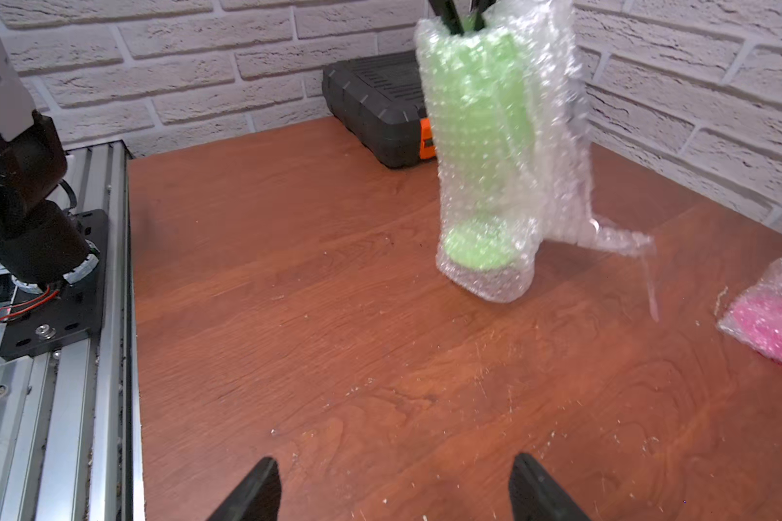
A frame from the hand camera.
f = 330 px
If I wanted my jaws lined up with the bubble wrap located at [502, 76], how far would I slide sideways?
That's 5.8 cm to the right.
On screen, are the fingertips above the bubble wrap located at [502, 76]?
No.
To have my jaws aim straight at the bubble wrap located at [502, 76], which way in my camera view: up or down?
That's a move up.
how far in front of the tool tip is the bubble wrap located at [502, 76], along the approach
Looks like 15.6 cm.
